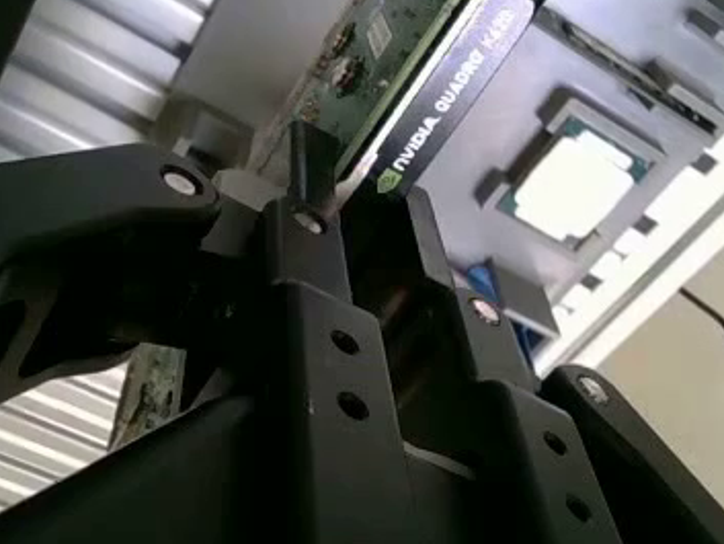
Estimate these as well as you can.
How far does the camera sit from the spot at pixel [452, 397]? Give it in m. I'd estimate 0.108 m.
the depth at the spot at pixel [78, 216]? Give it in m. Maybe 0.091 m.
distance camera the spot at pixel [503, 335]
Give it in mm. Looks like 121 mm.
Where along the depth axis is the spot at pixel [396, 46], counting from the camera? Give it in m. The camera is 0.136 m from the spot at pixel [396, 46].
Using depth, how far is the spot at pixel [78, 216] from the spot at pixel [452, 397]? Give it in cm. ~5.3 cm
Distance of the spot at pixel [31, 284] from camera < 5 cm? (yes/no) no
